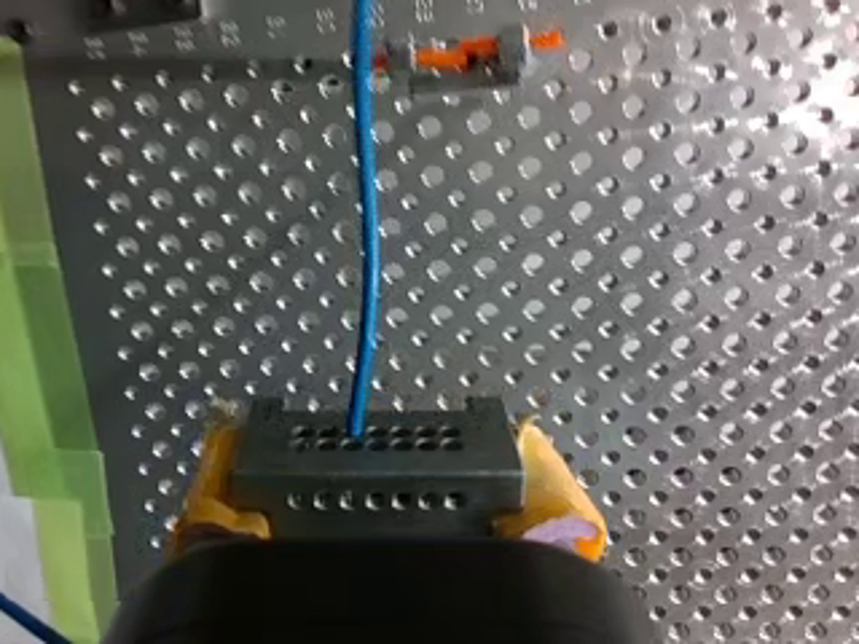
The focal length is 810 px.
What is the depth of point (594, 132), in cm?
32.4
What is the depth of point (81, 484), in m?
0.405
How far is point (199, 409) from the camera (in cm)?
38.5
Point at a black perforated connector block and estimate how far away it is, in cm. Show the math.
Pixel: (420, 478)
Edge pixels: (234, 466), (519, 466)
Span in the image = 519 − 234 = 285 px
Physical span ≈ 4.1 cm
Depth = focal length × physical span / span in the image = 810 × 4.1 / 285 = 11.7 cm
